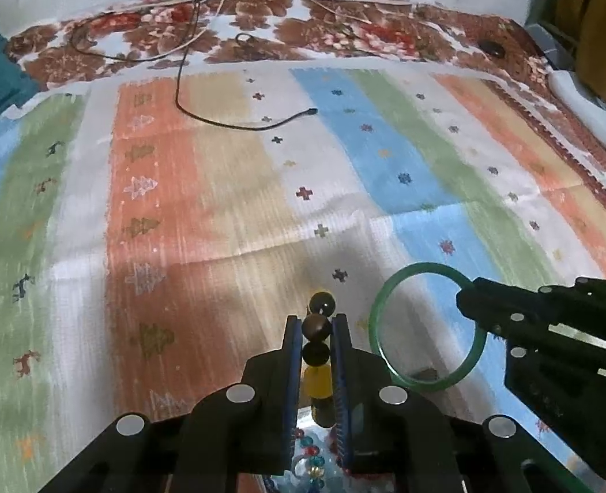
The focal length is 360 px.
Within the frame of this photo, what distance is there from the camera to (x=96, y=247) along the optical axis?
33.1cm

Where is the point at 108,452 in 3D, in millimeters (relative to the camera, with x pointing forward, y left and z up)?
(55, 40, -42)

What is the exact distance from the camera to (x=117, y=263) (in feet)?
1.066

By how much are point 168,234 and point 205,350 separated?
5.37 inches

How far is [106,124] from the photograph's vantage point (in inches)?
17.97

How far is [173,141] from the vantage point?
450 mm

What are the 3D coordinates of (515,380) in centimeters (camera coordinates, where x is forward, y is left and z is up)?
(11.7, -8.5, -5.5)

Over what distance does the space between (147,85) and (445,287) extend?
22.11 inches

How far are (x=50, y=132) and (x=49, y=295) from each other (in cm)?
30.6

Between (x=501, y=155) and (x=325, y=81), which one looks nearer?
(x=501, y=155)

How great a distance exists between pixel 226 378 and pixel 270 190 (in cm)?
22.5

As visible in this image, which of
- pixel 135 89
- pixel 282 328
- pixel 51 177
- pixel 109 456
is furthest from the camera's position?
pixel 135 89

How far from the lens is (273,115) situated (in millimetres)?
513

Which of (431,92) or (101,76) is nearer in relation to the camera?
(101,76)

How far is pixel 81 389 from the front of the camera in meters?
0.243

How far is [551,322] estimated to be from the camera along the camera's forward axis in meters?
0.146

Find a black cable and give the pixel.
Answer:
(248, 127)

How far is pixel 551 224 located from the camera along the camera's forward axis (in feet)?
1.512

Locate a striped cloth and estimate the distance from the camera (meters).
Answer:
[223,206], 0.393 meters
